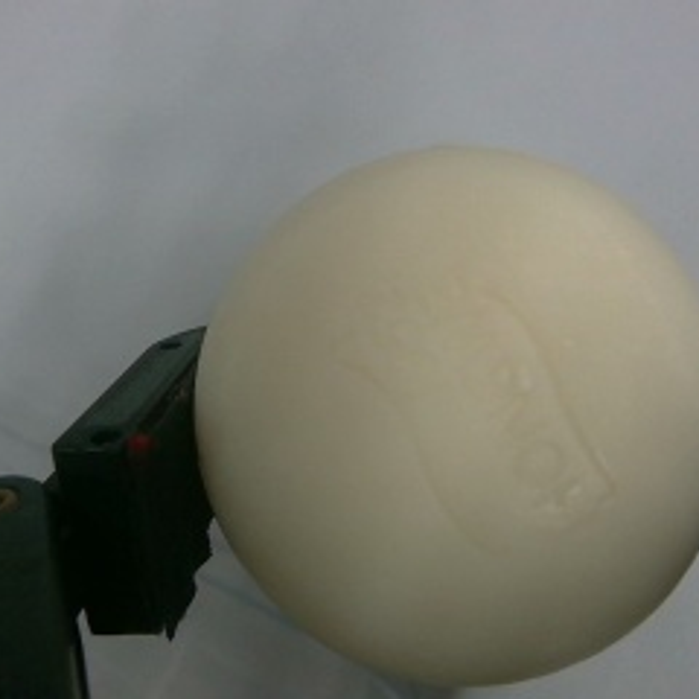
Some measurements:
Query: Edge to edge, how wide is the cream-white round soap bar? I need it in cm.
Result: about 6.2 cm
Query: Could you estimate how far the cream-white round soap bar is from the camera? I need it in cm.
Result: about 6.8 cm
